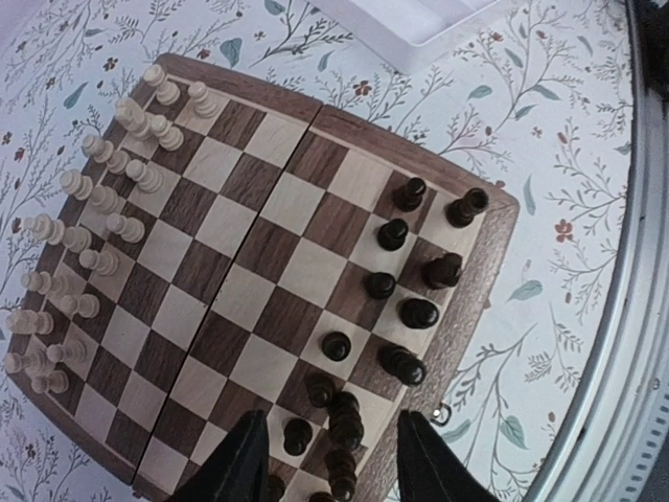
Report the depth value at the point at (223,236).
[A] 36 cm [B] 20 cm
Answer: B
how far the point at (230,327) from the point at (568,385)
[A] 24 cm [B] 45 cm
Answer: A
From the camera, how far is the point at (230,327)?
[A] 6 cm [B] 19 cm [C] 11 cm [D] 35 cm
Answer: B
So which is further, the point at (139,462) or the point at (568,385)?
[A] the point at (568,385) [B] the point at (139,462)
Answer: A
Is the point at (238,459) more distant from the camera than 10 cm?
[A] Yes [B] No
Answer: B
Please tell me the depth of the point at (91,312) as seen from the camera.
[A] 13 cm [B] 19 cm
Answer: B
